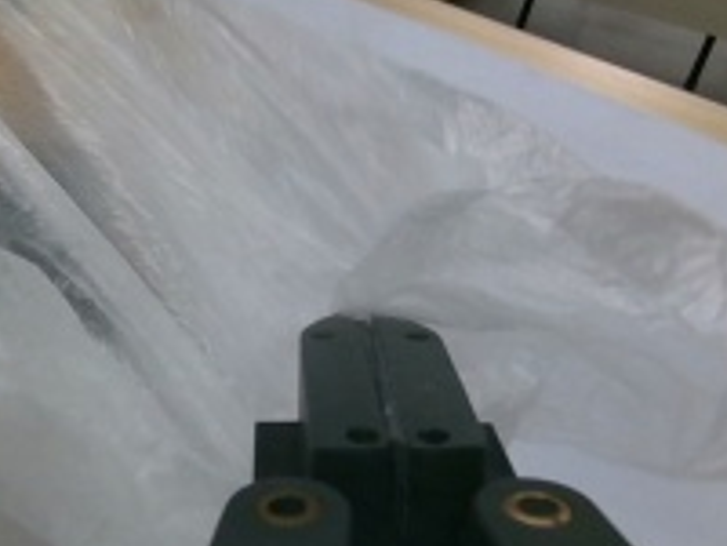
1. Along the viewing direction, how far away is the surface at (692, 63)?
roughly 74.6 inches
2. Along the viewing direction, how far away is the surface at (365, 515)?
roughly 3.1 inches
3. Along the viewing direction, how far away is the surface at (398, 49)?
roughly 18.3 inches
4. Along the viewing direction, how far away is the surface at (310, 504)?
roughly 2.7 inches
